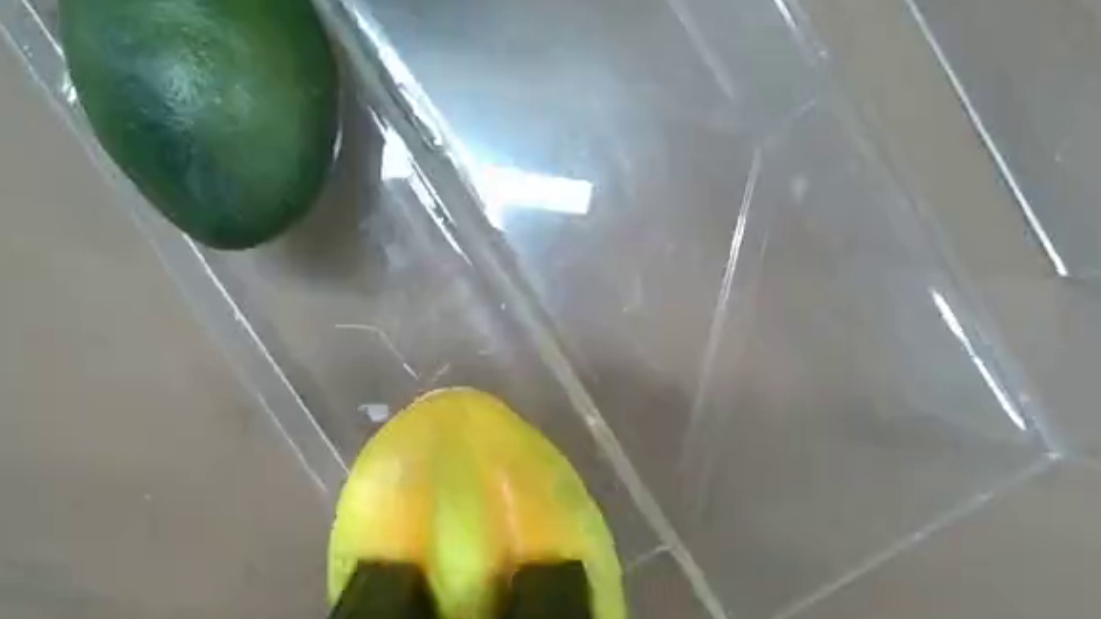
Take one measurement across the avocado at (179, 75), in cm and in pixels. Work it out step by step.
Real size ≈ 5.6 cm
Edge pixels: (71, 75), (337, 75)
Size in the image = 337 − 71 = 266 px
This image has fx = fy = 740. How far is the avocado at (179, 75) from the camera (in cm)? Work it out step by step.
Depth = focal length × real size / size in the image = 740 × 5.6 / 266 = 15.6 cm
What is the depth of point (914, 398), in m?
0.242
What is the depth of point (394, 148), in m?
0.235
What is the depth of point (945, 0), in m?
0.227
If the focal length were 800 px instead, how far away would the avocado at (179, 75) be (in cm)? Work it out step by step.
Depth = focal length × real size / size in the image = 800 × 5.6 / 266 = 16.8 cm
